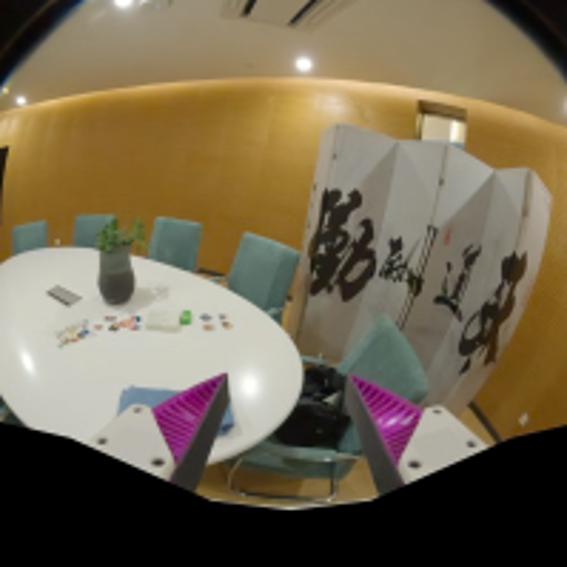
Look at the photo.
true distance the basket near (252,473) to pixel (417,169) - can't see any basket
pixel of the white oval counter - (86,351)
